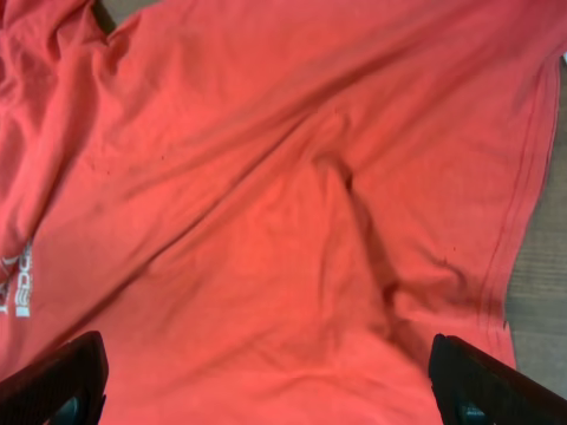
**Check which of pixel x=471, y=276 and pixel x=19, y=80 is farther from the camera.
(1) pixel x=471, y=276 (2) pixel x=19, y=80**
2

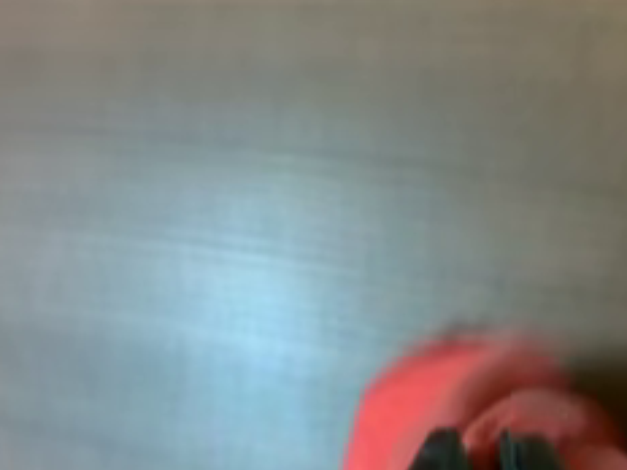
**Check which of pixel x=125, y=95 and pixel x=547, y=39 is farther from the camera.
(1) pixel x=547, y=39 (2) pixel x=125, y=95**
2

